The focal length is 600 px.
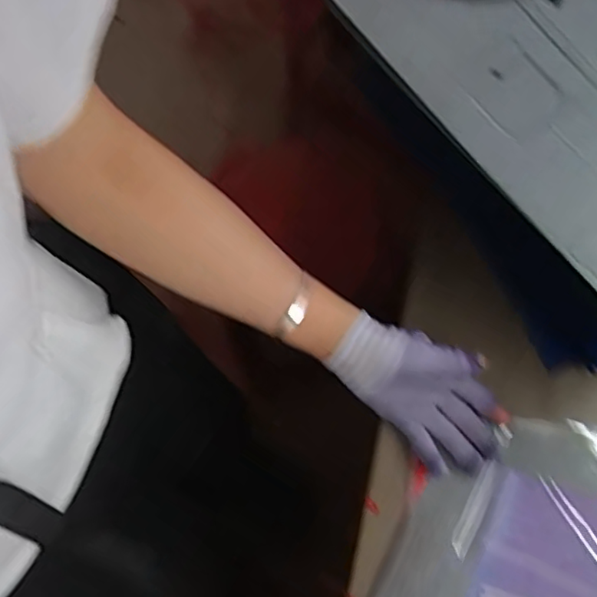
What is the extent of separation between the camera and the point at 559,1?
1.526 feet

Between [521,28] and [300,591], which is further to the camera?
[300,591]

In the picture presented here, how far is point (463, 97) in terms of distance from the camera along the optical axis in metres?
0.458

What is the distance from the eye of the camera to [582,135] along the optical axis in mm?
443

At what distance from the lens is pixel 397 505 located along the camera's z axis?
50.2 cm

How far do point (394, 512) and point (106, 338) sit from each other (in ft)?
0.886

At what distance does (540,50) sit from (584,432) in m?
0.316

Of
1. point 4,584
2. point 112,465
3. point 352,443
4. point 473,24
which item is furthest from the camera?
point 112,465

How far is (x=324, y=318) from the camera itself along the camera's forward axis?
50.0cm

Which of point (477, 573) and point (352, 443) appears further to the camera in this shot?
point (352, 443)

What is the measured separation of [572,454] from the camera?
19.04 inches

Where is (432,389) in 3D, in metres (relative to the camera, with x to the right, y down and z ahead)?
(0.118, 0.079, 0.505)

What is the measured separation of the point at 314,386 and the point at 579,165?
0.353m

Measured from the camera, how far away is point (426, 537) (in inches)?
19.21

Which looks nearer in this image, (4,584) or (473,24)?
(4,584)

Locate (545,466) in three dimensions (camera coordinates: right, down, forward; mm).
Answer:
(213, 144, 483)

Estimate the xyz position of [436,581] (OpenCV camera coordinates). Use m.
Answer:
(0.115, 0.234, 0.473)

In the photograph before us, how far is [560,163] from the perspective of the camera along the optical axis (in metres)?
0.444

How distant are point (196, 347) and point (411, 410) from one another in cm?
29.2

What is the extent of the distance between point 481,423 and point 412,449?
64mm

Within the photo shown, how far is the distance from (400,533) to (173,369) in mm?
339

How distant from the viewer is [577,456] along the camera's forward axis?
48.2 cm

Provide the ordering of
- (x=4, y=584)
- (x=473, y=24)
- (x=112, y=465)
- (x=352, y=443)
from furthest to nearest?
(x=112, y=465), (x=352, y=443), (x=473, y=24), (x=4, y=584)
